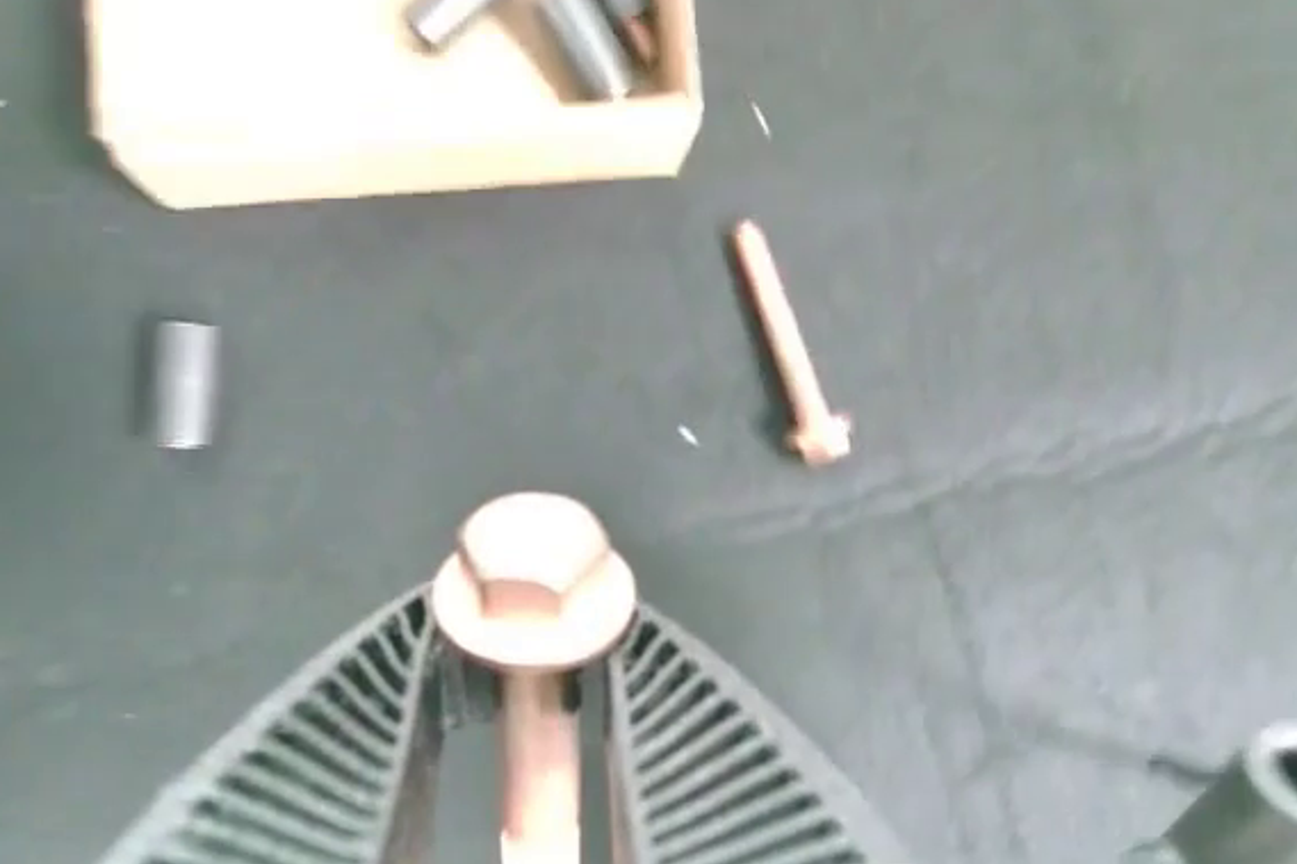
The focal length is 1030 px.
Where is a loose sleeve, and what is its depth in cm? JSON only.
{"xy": [183, 381], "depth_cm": 28.1}
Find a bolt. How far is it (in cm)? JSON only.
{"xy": [539, 723], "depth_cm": 11.6}
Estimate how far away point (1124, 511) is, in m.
0.299
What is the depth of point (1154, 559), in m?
0.300
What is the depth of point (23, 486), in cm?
28.6
